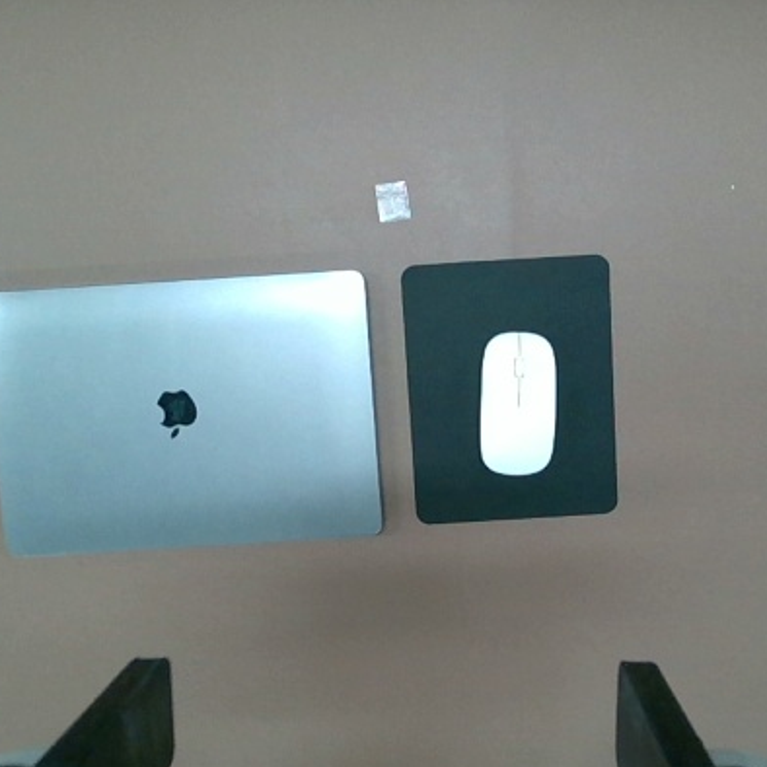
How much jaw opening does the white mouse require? 59 mm
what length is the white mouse 115 mm
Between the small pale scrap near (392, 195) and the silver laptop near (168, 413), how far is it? 245 mm
